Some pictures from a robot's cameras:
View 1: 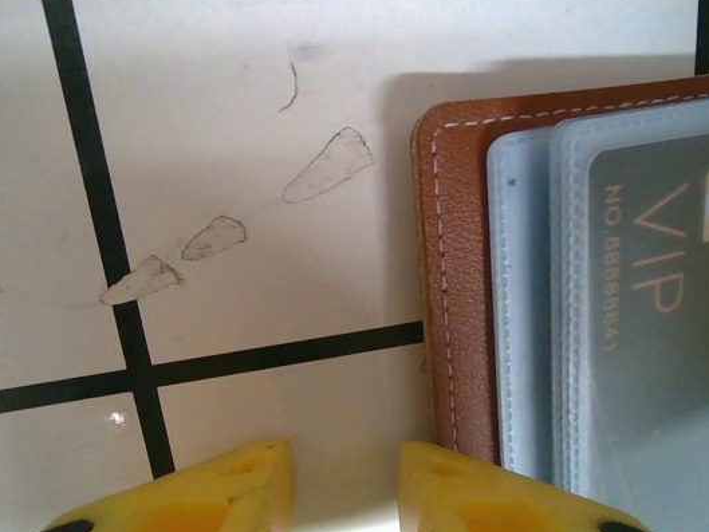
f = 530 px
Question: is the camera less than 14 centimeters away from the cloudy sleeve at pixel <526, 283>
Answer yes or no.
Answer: yes

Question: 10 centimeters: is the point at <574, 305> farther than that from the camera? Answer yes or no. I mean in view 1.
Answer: no

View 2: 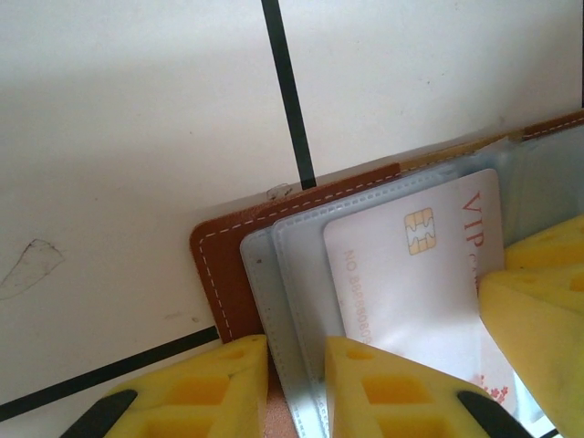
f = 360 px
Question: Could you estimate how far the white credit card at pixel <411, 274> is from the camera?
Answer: 9.6 centimeters

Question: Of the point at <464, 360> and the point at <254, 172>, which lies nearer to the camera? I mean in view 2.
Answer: the point at <254, 172>

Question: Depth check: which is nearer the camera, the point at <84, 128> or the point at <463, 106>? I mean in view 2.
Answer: the point at <84, 128>

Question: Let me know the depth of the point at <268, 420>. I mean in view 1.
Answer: 9.0 centimeters

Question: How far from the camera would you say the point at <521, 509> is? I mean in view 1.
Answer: 7.0 centimeters

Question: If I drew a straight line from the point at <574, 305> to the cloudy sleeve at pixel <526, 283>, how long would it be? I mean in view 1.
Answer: 0.8 centimeters

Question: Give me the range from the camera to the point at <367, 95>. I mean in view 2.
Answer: 9.2 centimeters

